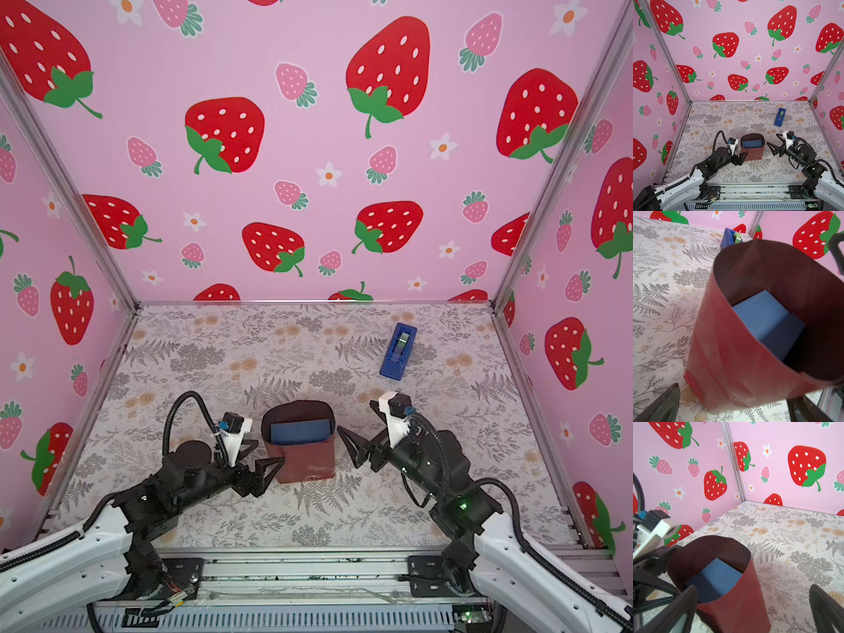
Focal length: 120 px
Distance from the fingertips to the tube @ (743, 597): seven centimetres.
